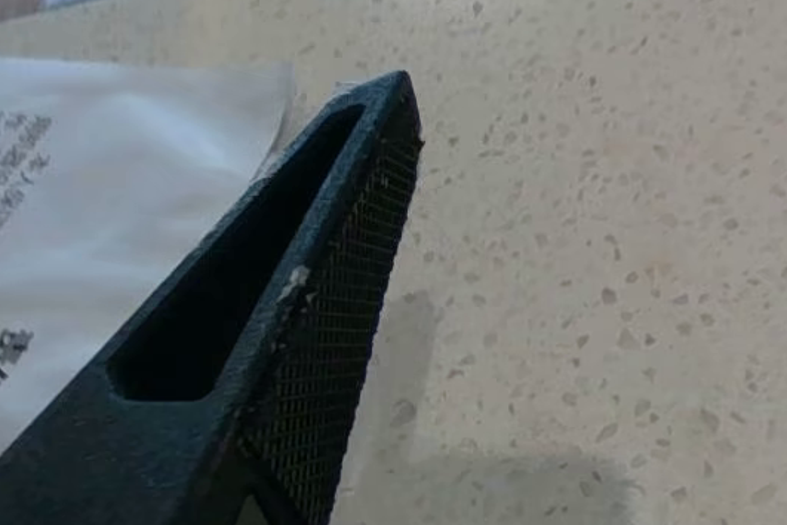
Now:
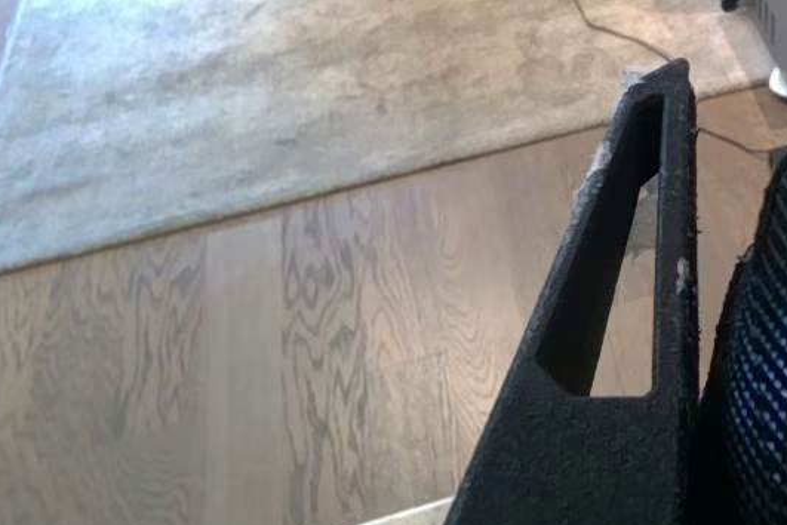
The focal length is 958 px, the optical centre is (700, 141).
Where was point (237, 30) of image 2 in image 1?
out of view
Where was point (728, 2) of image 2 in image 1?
out of view
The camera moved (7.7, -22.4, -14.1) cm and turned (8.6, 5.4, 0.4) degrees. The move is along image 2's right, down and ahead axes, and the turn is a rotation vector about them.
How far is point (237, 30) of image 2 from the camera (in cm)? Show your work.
In image 1: out of view, so can't triangulate
Estimated depth ≈ 207.7 cm
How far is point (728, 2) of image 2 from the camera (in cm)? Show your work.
In image 1: out of view, so can't triangulate
Estimated depth ≈ 204.3 cm
